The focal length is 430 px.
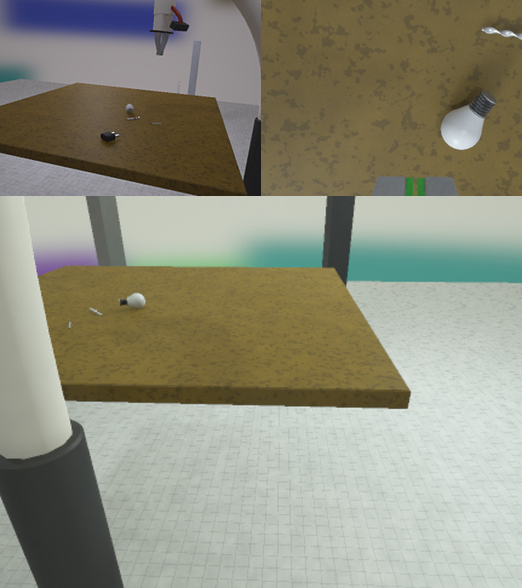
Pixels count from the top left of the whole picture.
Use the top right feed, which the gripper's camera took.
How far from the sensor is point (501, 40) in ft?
1.133

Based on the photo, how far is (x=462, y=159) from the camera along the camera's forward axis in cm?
39.6

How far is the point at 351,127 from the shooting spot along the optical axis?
1.271ft

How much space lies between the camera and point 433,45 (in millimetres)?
350

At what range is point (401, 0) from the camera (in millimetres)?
336

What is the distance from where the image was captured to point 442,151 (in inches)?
15.49

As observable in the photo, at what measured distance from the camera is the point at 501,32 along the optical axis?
0.338 meters

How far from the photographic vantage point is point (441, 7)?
0.336 m

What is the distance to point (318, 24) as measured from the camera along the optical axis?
1.139 feet
